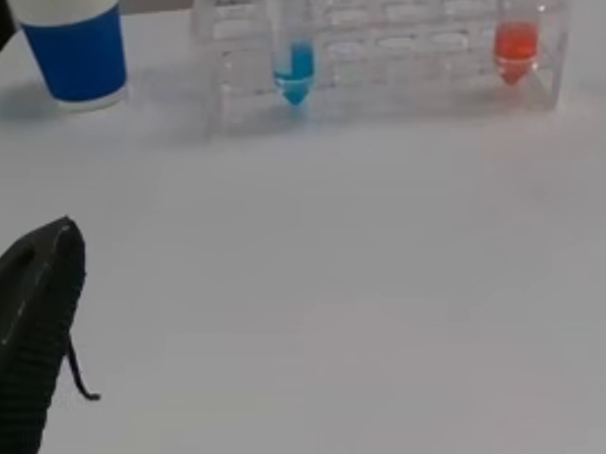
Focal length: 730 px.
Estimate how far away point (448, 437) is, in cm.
29.5
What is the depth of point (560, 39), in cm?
45.7
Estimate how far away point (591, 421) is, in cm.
29.5
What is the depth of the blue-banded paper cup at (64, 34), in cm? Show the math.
Real size ≈ 6.3 cm
Opposite edges: (28, 38), (119, 29)
Size in pixels = sqrt((119 - 28)^2 + (38 - 29)^2) = 91 px
Depth = focal length * real size / size in pixels = 730 * 6.3 / 91 = 50.5 cm
